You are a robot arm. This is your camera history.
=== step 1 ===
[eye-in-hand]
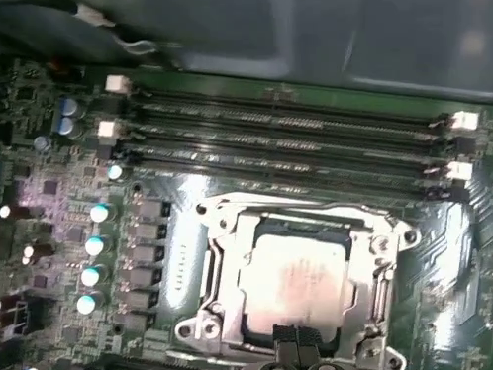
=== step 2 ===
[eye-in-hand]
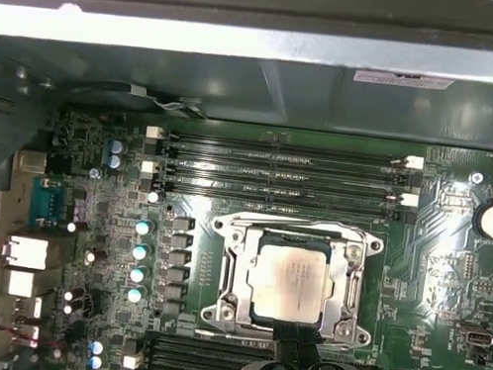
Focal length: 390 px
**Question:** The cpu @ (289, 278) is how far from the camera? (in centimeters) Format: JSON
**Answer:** {"value_cm": 22.8}

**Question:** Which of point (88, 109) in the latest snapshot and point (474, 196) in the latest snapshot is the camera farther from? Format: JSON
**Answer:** {"value": "point (88, 109) in the latest snapshot"}

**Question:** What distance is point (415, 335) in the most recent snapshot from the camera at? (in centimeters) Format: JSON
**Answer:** {"value_cm": 22.4}

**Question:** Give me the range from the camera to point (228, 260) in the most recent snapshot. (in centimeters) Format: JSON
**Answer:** {"value_cm": 23.7}

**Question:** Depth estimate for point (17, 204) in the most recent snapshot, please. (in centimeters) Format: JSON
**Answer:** {"value_cm": 23.8}

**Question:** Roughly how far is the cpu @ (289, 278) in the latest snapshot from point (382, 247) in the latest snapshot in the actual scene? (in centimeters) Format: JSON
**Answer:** {"value_cm": 5.8}

